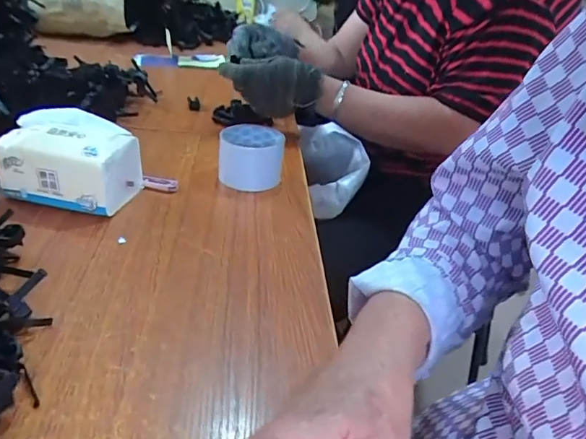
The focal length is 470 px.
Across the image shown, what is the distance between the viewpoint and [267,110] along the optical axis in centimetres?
74.8

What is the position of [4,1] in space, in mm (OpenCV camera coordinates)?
(-528, -400, 824)

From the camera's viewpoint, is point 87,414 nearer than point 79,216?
Yes

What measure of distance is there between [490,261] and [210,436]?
22.9 centimetres

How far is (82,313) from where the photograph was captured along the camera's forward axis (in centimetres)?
38.3

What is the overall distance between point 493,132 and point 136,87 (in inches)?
29.47

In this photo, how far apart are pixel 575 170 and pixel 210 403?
0.858ft

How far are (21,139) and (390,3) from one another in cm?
67.1

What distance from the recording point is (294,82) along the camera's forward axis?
0.718 meters

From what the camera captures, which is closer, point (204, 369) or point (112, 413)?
point (112, 413)

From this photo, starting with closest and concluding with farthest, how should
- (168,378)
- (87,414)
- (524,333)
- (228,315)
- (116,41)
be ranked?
(524,333)
(87,414)
(168,378)
(228,315)
(116,41)

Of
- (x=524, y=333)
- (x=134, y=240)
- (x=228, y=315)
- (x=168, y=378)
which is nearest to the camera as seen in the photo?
(x=524, y=333)

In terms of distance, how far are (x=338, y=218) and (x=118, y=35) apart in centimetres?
92.2

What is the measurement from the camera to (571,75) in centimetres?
27.5

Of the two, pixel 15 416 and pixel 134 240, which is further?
pixel 134 240

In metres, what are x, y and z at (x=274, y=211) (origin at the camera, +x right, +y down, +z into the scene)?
(-0.023, -0.009, 0.565)

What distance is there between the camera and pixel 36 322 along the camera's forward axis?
1.171ft

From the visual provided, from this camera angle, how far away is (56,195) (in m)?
0.497

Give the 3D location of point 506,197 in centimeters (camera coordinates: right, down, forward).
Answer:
(14.6, -1.5, 33.4)

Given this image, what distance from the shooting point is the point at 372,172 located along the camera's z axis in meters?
0.835

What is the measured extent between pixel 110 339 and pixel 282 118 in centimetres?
49.8

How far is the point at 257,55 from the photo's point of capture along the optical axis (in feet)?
2.404

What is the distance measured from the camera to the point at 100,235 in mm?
481
